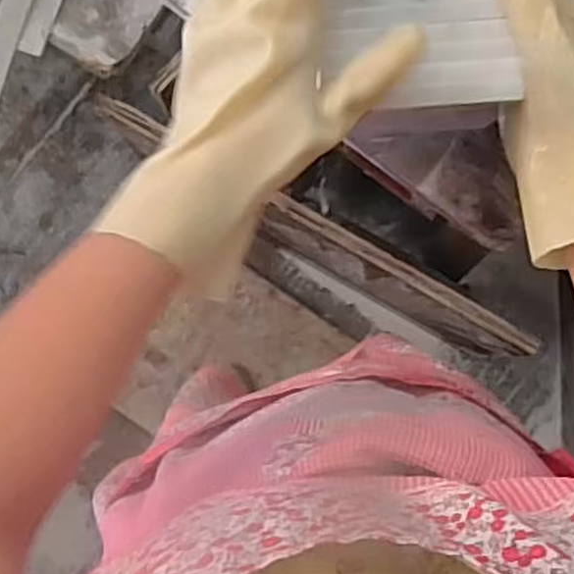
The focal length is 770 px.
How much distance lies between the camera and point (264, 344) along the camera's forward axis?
1.246 m

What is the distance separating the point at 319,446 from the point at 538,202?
164 millimetres

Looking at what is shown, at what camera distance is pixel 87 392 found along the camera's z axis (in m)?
0.314

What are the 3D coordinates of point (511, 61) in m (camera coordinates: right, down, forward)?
(0.110, -0.109, 0.384)

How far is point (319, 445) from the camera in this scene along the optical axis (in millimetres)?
358

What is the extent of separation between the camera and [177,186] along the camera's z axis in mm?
356

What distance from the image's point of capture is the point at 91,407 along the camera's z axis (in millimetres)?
319

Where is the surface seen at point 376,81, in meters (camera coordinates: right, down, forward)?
(0.041, -0.092, 0.358)

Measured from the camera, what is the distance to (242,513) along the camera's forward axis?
0.737ft

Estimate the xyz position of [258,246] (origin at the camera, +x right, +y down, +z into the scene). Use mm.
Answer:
(-46, -62, 1263)

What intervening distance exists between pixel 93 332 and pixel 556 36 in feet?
0.830

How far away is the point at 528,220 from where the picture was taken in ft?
1.294

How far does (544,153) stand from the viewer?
15.14 inches

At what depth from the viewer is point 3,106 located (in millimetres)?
1327
